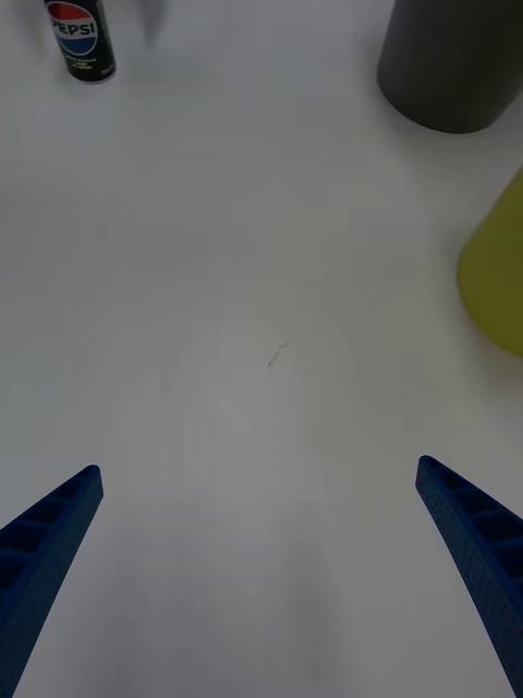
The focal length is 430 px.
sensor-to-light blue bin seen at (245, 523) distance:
Not in frame
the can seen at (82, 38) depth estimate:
40 cm
